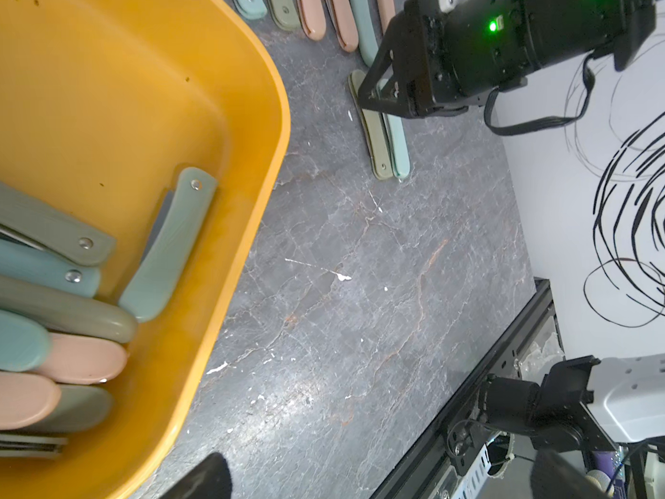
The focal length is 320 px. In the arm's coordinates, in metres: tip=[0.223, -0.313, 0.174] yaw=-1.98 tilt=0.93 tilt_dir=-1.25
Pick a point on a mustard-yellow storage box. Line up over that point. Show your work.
Mustard-yellow storage box: pixel (242, 231)
Where the gripper would land: (202, 385)
Gap right in the picture: about -0.005 m, ignoring height (the point only appears right of the landing spot because of the viewpoint)
Gap up in the picture: about 0.084 m
Picture right, in the arm's axes = (cos(yaw), sin(yaw)) = (cos(-1.98), sin(-1.98)) = (-0.398, -0.917)
Picture up, in the arm's axes = (-sin(yaw), cos(yaw)) = (0.917, -0.398)
Move = gap right * picture right + gap up * picture up = -0.005 * (-0.398, -0.917) + 0.084 * (0.917, -0.398) = (0.079, -0.029) m
Goal = tip + move = (0.223, -0.313) + (0.079, -0.029) = (0.302, -0.342) m
Distance to move = sqrt(0.079^2 + (-0.029)^2) = 0.084 m
Lined up before the move (within 0.02 m)? 0.084 >= 0.02, so no
